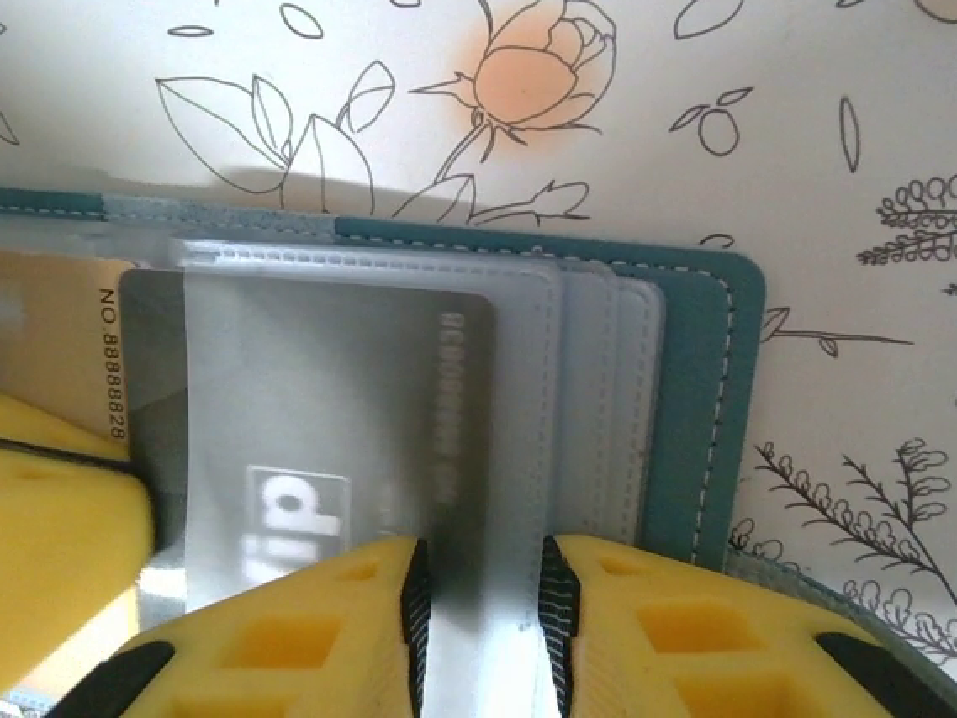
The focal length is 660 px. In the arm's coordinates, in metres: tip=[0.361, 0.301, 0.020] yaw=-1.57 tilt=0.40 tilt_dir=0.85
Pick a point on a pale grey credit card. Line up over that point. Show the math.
Pale grey credit card: at (327, 416)
Spot straight below the gripper: (490, 564)
Error right in the image ~ -0.022 m
Error up in the image ~ 0.022 m
Image right, in the arm's axes = (cos(yaw), sin(yaw)) = (cos(-1.57), sin(-1.57)) = (0.001, -1.000)
Image up, in the arm's axes = (-sin(yaw), cos(yaw)) = (1.000, 0.001)
Move = error right * image right + error up * image up = -0.022 * (0.001, -1.000) + 0.022 * (1.000, 0.001) = (0.022, 0.022) m
Target = tip + move = (0.361, 0.301) + (0.022, 0.022) = (0.383, 0.323) m
Distance to move = sqrt(0.022**2 + 0.022**2) = 0.031 m
Already lined up (within 0.02 m)? 0.031 >= 0.02, so no
